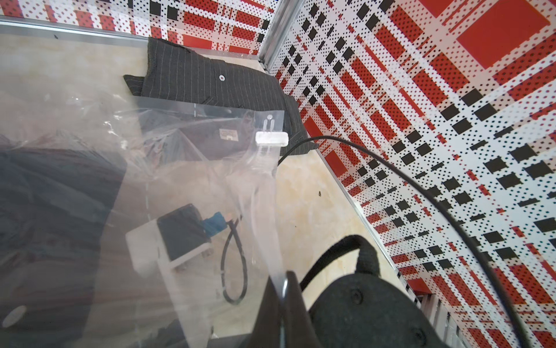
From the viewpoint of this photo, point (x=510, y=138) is 31.1 centimetres away.
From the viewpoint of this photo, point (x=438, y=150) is 37.8 centimetres away.
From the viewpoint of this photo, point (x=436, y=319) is 41.0 centimetres away.
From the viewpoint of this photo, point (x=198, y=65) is 37.5 centimetres away.
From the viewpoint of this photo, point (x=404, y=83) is 38.8 centimetres away.
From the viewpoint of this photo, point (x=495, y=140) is 32.3 centimetres away.
